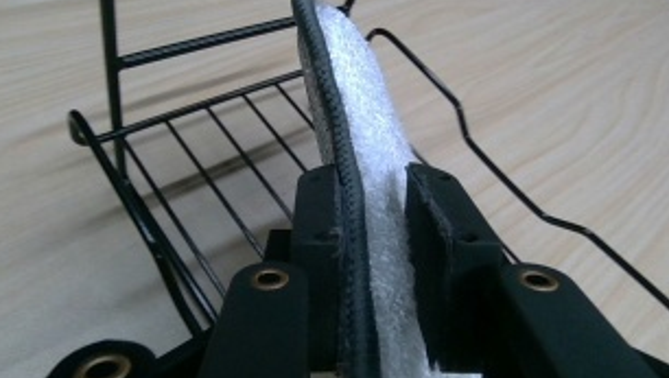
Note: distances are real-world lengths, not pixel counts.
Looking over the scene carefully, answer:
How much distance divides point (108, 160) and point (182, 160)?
0.087m

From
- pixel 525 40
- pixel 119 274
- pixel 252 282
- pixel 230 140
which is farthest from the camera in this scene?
pixel 525 40

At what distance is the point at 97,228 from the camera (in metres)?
0.183

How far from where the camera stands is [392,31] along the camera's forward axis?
319mm

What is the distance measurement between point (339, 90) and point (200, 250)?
100 millimetres

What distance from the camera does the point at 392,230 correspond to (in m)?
0.098

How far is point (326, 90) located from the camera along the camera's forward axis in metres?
0.128

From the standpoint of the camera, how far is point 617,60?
39.6 cm

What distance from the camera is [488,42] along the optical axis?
348 millimetres

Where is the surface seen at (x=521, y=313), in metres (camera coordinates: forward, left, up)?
(0.065, -0.025, -0.017)

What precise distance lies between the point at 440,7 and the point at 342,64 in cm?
25.6

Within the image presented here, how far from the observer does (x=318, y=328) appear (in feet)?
0.263

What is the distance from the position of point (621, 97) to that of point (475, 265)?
358 mm

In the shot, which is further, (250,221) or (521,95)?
(521,95)

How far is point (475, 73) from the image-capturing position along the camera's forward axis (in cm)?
32.1

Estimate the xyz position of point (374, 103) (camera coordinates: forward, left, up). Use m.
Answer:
(0.129, -0.011, 0.023)

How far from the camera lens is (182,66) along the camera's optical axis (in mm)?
243

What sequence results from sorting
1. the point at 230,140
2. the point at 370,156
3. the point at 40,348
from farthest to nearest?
the point at 230,140
the point at 40,348
the point at 370,156

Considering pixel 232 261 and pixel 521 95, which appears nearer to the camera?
pixel 232 261

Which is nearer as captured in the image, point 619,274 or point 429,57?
point 619,274

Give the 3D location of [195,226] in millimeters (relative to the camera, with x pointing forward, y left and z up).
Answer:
(197, 58, -15)

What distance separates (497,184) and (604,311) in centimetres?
8.2

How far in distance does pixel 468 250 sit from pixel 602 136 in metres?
0.300
